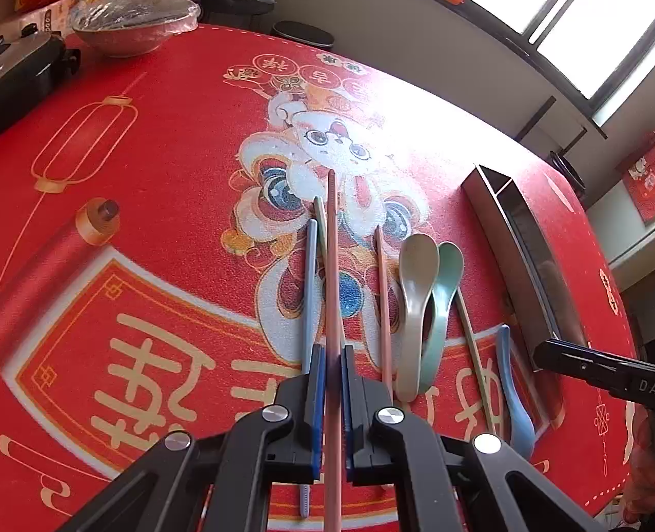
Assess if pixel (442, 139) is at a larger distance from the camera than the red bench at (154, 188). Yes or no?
Yes

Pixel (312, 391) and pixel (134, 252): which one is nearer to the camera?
Pixel (312, 391)

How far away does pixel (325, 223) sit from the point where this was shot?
Approx. 26.9 cm

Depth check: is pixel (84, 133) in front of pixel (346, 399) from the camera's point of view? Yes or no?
No

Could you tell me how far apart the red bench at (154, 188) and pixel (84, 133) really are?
Approx. 12.8 cm

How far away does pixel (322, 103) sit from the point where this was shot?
Approx. 38.9 cm

